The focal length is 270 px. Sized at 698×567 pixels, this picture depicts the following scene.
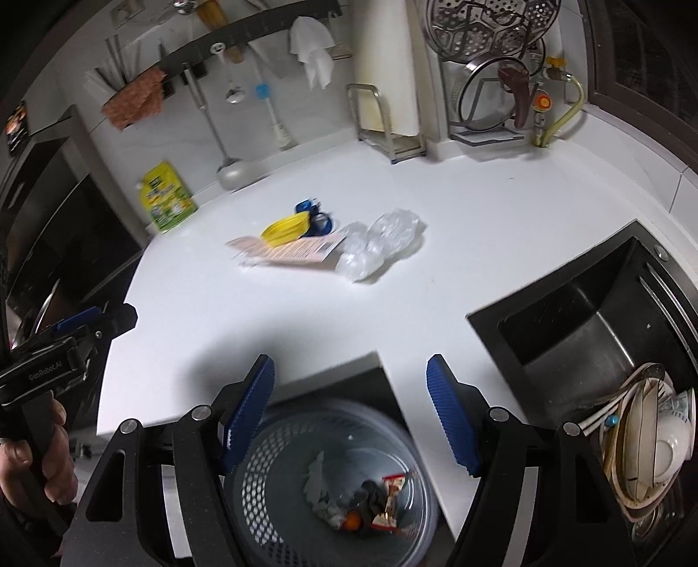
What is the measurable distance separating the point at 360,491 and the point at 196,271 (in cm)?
50.5

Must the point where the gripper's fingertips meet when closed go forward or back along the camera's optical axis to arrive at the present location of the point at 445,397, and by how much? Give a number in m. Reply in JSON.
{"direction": "back", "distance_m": 0.035}

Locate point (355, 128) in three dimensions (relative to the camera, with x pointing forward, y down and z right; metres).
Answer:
(0.611, -0.448, 0.014)

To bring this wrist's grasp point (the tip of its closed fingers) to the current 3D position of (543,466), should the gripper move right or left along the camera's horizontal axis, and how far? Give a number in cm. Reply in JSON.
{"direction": "right", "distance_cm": 6.2}

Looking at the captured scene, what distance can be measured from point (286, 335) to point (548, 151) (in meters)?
0.680

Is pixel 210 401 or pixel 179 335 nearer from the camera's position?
pixel 210 401

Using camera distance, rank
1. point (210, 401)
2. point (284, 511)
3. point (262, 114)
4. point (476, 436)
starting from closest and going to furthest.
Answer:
point (476, 436) → point (210, 401) → point (284, 511) → point (262, 114)

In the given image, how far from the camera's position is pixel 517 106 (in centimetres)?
29.0

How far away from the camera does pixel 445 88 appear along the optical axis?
13.95 inches

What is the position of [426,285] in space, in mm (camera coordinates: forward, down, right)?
(287, -14, 84)

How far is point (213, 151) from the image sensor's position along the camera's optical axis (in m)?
0.545

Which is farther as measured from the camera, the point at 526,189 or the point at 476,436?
the point at 526,189

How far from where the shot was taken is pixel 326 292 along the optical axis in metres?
0.315

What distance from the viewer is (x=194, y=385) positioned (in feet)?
0.897

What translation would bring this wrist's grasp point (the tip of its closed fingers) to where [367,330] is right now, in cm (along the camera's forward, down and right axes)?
(14.1, -0.3, 1.6)

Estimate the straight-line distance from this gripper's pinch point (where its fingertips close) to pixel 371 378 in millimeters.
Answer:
172

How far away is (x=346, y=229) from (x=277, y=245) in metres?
0.103

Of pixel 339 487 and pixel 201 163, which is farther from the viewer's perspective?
pixel 201 163

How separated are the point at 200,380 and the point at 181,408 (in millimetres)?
45

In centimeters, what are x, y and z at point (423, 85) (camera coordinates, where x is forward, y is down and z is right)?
(36.6, -39.2, 13.5)

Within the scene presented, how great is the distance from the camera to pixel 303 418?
0.317 metres

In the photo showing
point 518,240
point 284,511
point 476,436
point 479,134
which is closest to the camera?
point 476,436

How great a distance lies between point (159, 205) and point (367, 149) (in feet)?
1.871

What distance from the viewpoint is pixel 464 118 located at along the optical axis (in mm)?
369

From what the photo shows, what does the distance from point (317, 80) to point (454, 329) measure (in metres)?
0.575

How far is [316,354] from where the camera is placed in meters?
0.266

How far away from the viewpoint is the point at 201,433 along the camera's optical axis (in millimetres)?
65
